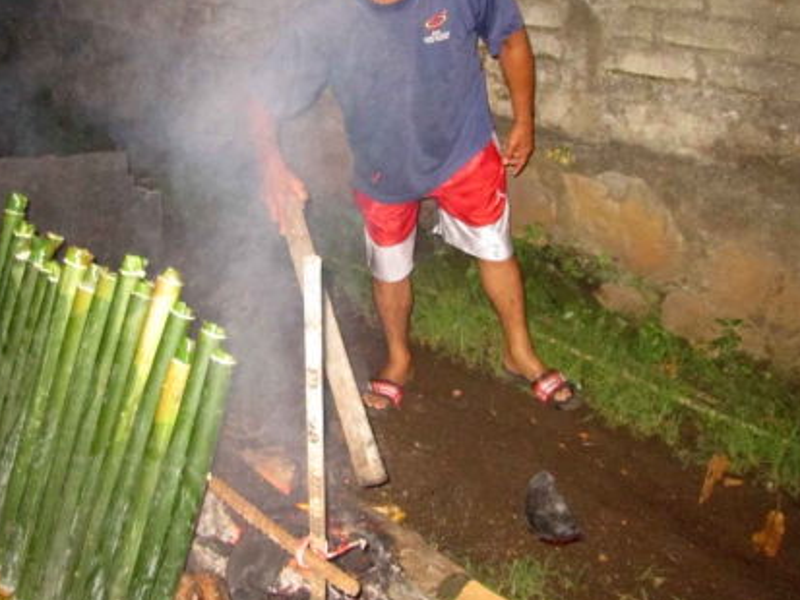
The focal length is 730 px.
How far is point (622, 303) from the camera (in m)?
4.805
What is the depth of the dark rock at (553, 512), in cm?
355.9
